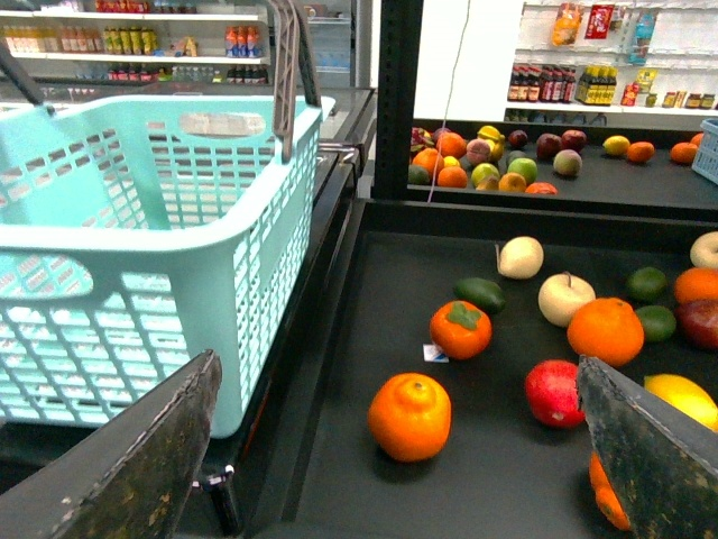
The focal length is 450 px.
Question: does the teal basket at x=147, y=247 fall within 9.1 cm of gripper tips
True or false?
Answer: False.

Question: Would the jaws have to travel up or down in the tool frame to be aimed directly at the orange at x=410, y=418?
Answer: Down.

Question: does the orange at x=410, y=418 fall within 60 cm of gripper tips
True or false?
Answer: True.

